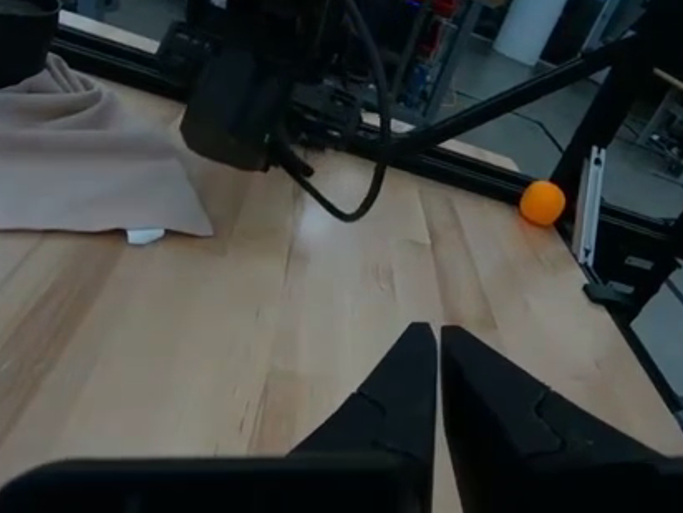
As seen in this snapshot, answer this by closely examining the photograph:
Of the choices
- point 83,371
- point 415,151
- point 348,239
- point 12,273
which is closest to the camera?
point 83,371

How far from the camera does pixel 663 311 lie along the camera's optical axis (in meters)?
2.55

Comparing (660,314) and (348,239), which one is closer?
(348,239)

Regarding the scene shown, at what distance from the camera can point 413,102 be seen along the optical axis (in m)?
3.58

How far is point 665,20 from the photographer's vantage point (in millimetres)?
573

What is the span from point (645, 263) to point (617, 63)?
29.3 cm

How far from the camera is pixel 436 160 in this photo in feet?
2.28

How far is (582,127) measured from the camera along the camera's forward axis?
656mm

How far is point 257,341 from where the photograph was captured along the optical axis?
35.5 cm

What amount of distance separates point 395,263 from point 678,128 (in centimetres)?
531.0

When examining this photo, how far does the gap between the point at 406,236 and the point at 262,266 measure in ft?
0.57

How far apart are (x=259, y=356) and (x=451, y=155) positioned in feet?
1.53

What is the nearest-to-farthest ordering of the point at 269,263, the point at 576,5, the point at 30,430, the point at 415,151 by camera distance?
1. the point at 30,430
2. the point at 269,263
3. the point at 415,151
4. the point at 576,5

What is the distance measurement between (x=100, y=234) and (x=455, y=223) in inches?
14.31

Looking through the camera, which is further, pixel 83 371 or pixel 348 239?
pixel 348 239

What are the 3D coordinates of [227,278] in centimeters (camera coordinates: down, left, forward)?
(1.6, 8.1, 39.8)

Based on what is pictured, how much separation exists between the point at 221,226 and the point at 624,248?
0.57 metres

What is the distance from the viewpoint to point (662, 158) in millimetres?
4719

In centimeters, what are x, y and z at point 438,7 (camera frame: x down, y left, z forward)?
(-161.0, -63.0, 343.7)

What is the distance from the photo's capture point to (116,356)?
1.020 ft

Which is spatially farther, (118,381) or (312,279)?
(312,279)

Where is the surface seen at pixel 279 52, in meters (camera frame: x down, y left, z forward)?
(-0.132, 0.040, 0.354)

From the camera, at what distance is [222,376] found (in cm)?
32.2
